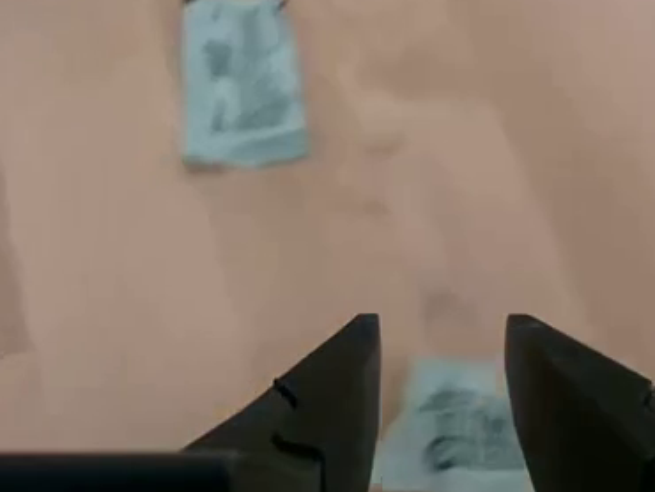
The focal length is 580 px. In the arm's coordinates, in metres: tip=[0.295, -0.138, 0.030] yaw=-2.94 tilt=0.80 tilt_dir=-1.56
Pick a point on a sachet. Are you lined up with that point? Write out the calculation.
Sachet: at (448, 429)
Where the gripper would land if lowered straight down: (395, 381)
Offset right in the picture ≈ 0.014 m
Offset up in the picture ≈ -0.011 m
Picture right, in the arm's axes = (cos(yaw), sin(yaw)) = (cos(-2.94), sin(-2.94)) = (-0.980, -0.200)
Picture up, in the arm's axes = (-sin(yaw), cos(yaw)) = (0.200, -0.980)
Move = offset right * picture right + offset up * picture up = 0.014 * (-0.980, -0.200) + (-0.011) * (0.200, -0.980) = (-0.016, 0.008) m
Goal = tip + move = (0.295, -0.138) + (-0.016, 0.008) = (0.279, -0.130) m
Length of the move = sqrt((-0.016)^2 + 0.008^2) = 0.018 m
Lined up (within 0.02 m)? 0.018 < 0.02, so yes
